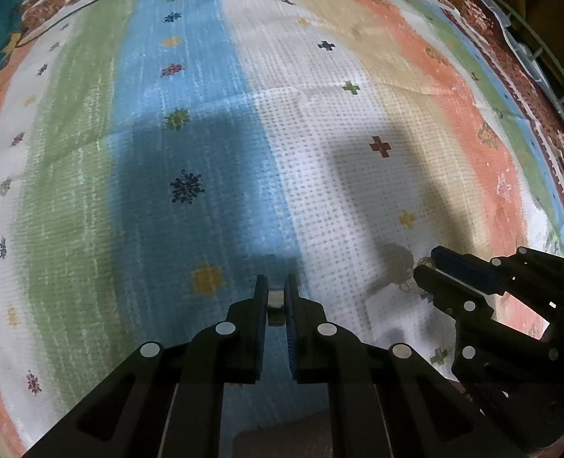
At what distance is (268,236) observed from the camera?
5.66 inches

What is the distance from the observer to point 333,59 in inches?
7.15

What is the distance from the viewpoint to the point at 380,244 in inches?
6.01

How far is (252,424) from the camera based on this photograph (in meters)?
0.116

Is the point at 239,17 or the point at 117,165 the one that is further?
the point at 239,17

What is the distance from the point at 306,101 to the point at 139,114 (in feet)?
0.426

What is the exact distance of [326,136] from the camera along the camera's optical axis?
0.161 meters

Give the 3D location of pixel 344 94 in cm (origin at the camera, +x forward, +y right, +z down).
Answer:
(17.3, 5.2, -11.0)

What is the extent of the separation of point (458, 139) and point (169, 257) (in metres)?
0.280

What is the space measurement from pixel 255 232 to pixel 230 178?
0.125ft

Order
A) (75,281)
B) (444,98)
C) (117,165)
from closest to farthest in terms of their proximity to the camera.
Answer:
(75,281) < (117,165) < (444,98)

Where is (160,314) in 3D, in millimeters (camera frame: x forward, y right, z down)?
(124, -71, 51)

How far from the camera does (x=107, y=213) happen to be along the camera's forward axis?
0.130 m

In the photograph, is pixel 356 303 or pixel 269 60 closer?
pixel 356 303

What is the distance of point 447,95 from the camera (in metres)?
0.205

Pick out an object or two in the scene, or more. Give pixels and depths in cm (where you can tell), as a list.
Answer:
- striped cloth [199,129]: 15.1 cm
- wire rack [548,54]
- gold earring [423,261]: 14.1 cm

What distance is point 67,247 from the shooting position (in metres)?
0.118

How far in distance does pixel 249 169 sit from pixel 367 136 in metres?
0.094
